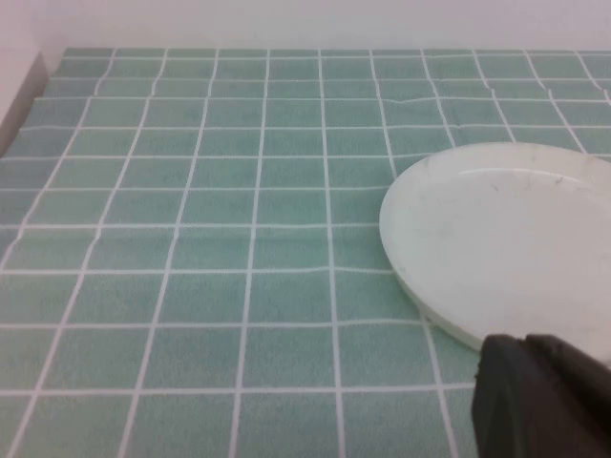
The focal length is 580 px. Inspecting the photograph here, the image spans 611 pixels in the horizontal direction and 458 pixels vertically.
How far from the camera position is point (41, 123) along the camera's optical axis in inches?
17.56

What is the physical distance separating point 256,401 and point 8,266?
170mm

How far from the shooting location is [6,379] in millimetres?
273

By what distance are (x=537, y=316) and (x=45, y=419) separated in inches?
9.39

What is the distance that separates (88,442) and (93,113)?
0.29 meters

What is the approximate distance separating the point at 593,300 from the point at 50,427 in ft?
0.89

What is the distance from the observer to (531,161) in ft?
1.27

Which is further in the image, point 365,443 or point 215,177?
point 215,177

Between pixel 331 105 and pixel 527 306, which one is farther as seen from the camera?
pixel 331 105

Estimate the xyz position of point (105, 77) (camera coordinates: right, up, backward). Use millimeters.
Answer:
(-172, 134, -499)

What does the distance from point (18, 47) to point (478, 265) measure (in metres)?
0.46

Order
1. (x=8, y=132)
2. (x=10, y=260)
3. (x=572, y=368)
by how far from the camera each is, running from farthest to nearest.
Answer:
1. (x=8, y=132)
2. (x=10, y=260)
3. (x=572, y=368)

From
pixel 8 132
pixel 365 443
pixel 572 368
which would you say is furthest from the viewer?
pixel 8 132

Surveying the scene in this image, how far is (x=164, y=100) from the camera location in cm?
46.9

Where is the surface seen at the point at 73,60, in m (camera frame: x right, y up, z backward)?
(-0.209, 0.156, -0.525)

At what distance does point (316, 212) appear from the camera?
35.8 cm

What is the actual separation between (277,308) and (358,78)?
26.2 cm

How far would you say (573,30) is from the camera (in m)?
0.53

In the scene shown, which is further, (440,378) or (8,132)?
(8,132)

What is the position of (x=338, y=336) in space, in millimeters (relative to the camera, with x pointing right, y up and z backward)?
(15, -50, -286)

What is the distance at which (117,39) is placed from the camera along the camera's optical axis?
0.53 meters

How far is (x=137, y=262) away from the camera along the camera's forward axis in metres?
0.33

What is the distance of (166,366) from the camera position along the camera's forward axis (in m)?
0.27
